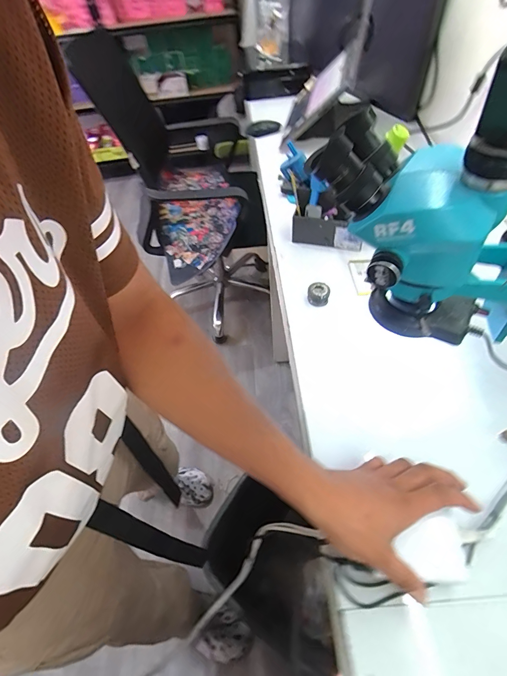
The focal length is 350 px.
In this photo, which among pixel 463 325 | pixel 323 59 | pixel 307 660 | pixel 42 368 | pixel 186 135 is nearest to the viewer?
pixel 42 368

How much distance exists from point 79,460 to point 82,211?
177 mm

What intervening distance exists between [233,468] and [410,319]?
0.95 metres

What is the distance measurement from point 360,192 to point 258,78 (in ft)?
3.56

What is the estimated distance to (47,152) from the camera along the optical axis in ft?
0.63

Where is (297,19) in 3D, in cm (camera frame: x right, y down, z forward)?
(14.2, -101.7, 110.3)

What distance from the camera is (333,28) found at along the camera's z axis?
2.985ft

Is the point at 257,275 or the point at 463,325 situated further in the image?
the point at 257,275

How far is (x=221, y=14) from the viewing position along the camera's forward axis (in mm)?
1575

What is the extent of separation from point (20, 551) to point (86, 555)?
26.9 centimetres

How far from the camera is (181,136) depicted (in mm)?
2136

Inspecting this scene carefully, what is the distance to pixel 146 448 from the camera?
1.788 ft

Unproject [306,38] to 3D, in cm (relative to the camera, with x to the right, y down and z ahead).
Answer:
(16.6, -94.1, 108.4)

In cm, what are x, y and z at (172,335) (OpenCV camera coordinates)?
(-7.1, -0.2, 30.3)

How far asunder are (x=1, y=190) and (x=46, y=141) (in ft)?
0.16

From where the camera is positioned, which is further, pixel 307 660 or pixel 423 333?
pixel 307 660

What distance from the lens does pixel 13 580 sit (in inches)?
8.58

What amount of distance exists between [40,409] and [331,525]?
0.26 meters

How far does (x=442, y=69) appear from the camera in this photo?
701 mm

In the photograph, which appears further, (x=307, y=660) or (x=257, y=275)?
(x=257, y=275)

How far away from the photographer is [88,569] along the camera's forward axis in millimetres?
438

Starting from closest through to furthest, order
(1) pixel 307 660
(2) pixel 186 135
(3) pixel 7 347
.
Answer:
(3) pixel 7 347
(1) pixel 307 660
(2) pixel 186 135

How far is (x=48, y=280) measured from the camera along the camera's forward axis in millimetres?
190
